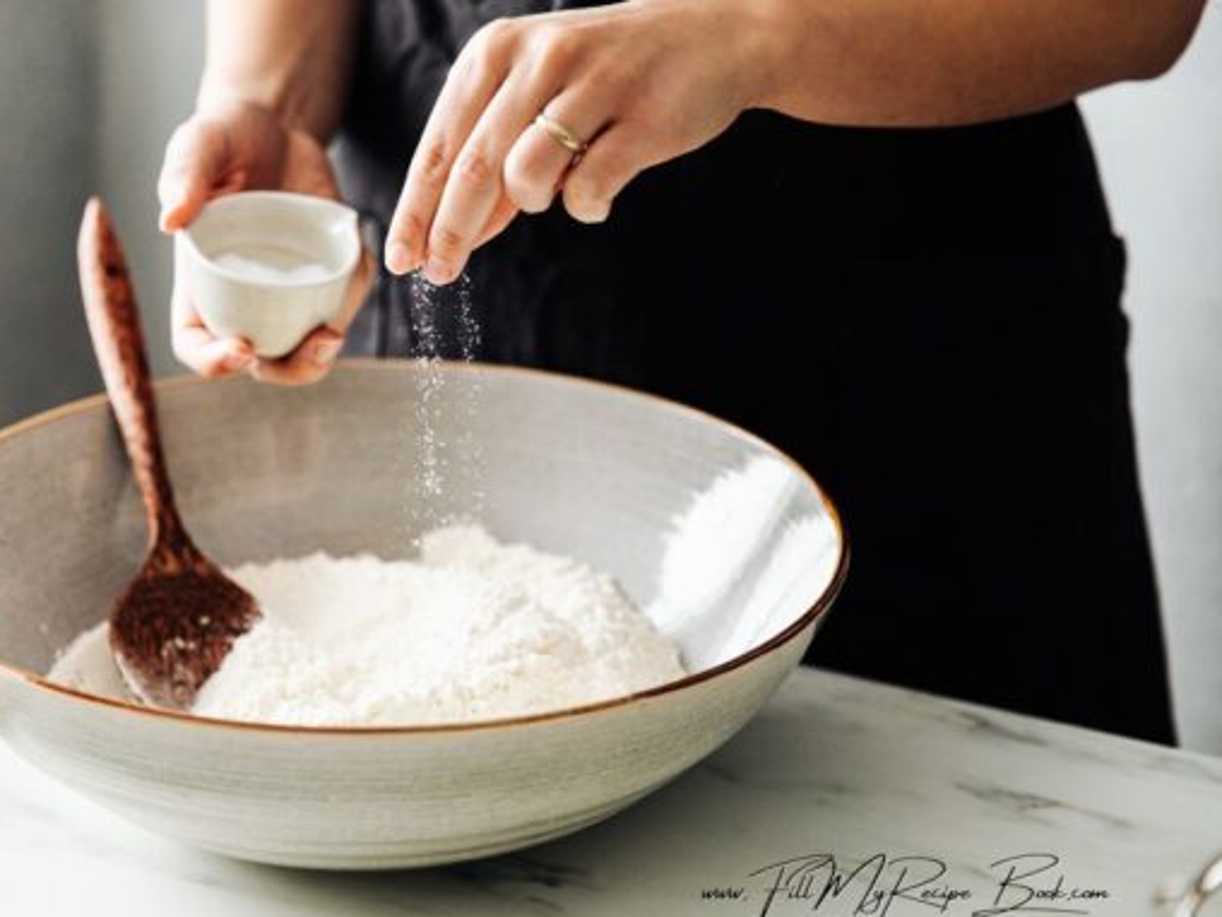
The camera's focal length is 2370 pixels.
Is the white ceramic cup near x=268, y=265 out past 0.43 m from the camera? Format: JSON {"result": true}
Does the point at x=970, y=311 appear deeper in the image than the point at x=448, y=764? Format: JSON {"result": true}
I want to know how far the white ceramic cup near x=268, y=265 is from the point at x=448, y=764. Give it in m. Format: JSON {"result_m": 0.292}
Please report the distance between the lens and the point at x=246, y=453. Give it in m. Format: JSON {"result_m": 0.909}
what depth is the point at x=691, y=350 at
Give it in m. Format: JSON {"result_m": 0.969}
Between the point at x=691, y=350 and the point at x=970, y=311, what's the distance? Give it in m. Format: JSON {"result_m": 0.112}
